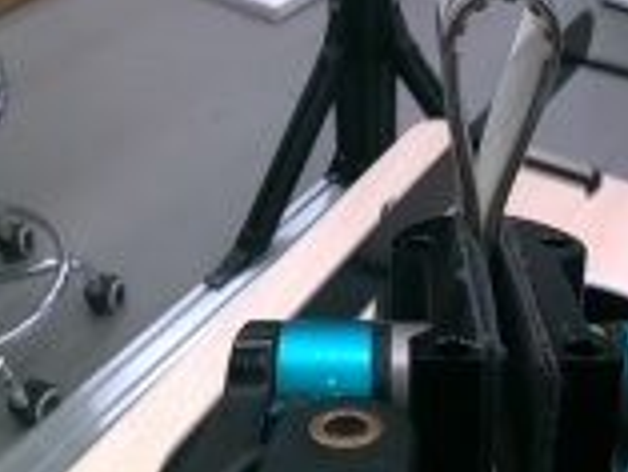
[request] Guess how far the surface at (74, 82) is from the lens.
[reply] 189.0 cm
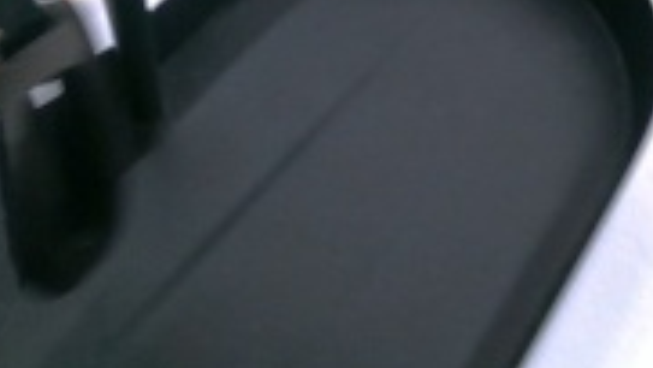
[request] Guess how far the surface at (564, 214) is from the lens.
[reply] 25.7 cm
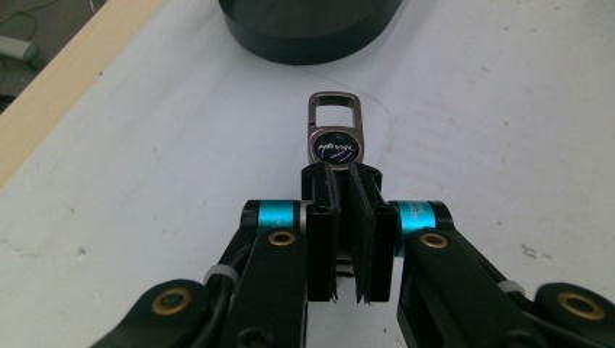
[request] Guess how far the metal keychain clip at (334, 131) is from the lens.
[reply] 15.2 cm
